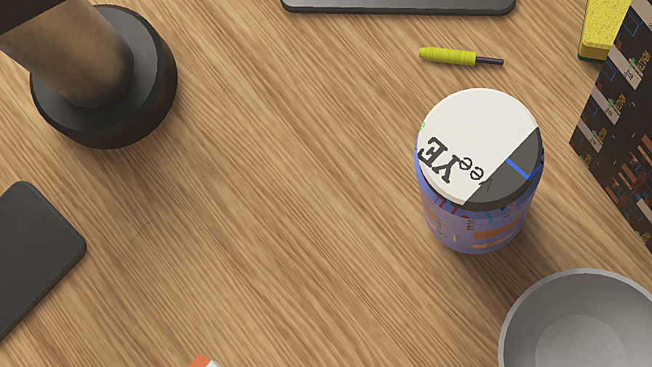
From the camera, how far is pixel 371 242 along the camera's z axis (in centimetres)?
57.7

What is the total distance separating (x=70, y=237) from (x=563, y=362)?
32.5 centimetres

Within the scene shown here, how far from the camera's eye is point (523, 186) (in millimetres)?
427

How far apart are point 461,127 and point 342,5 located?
201 mm

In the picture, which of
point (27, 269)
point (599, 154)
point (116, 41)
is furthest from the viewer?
point (27, 269)

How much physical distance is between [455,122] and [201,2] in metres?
0.264

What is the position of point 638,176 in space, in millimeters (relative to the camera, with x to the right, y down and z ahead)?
(168, -4, 486)

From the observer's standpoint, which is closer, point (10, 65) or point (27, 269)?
point (27, 269)

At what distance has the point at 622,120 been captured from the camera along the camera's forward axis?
45.6 centimetres

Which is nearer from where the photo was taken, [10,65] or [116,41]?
[116,41]

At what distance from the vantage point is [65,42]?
50.1 centimetres

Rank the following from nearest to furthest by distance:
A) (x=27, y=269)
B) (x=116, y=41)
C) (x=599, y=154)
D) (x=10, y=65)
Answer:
(x=599, y=154)
(x=116, y=41)
(x=27, y=269)
(x=10, y=65)

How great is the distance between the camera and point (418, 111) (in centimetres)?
59.2

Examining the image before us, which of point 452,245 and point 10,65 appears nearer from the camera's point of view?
point 452,245

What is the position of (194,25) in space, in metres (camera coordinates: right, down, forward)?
(-0.091, -0.110, 0.629)

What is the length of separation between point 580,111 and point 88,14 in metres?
0.309

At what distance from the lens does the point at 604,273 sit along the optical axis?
512 millimetres

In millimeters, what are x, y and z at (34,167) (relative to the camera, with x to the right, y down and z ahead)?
(-201, -11, 622)

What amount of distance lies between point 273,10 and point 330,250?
17.2 cm

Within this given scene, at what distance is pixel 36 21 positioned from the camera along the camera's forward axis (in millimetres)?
469

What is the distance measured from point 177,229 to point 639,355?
0.979 ft

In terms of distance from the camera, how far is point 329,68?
60.8cm

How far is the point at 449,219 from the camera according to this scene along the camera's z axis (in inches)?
18.40
